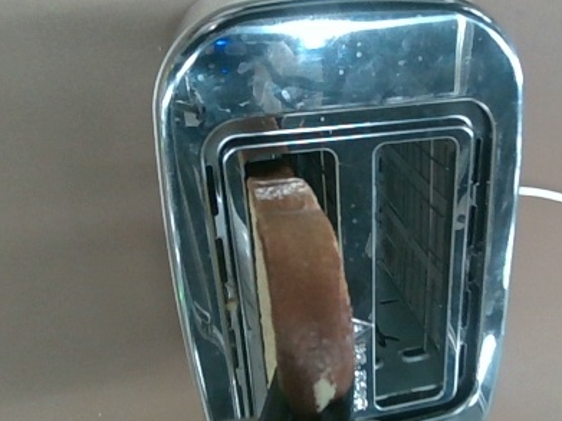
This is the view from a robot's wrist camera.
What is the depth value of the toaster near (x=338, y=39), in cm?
20.5 cm
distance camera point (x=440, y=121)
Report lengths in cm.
22.1 cm
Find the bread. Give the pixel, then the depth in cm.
(x=301, y=298), 13.5 cm
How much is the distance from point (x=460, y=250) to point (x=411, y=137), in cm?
6.5 cm
